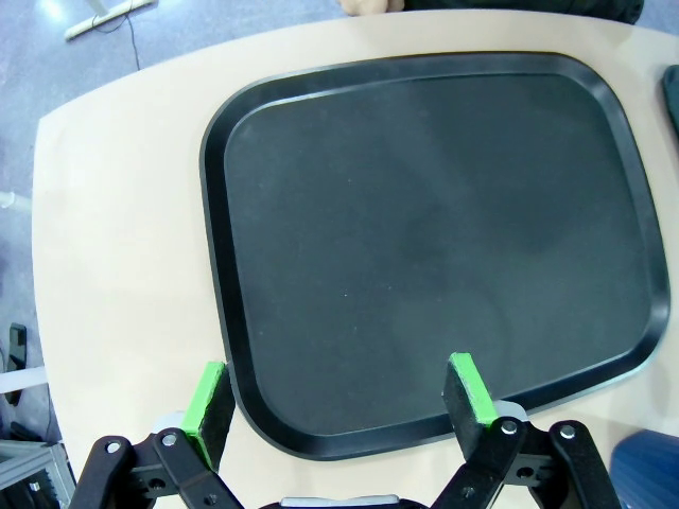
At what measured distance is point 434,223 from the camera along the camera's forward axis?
252 millimetres

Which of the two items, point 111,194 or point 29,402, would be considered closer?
point 111,194

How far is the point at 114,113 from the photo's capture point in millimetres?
275

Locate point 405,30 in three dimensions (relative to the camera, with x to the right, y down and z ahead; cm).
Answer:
(5.6, -19.1, 27.5)

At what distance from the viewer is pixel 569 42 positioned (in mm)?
271

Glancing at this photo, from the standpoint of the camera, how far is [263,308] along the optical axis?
0.818 feet

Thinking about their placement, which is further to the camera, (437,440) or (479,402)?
(437,440)

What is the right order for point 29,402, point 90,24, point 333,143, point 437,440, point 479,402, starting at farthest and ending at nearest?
point 90,24 > point 29,402 > point 333,143 > point 437,440 > point 479,402

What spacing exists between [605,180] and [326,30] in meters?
0.259

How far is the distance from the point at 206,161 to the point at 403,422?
0.222m

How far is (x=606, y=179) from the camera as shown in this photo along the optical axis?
9.96 inches

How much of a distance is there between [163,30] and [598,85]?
5.155 feet

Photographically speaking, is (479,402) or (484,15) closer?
(479,402)

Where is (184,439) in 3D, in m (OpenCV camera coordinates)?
(-0.040, 0.046, 0.087)

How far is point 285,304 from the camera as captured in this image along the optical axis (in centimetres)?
24.9

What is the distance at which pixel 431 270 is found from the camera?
24.9 centimetres

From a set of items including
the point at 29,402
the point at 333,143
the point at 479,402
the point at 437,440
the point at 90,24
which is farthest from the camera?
the point at 90,24

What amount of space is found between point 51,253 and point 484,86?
14.98 inches

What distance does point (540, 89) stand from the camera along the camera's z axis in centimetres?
26.2

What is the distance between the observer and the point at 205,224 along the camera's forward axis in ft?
0.854

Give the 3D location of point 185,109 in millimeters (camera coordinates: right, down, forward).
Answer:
(-122, -120, 272)

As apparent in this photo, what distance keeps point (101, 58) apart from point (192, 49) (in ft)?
1.526

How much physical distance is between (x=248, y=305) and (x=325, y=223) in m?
0.075
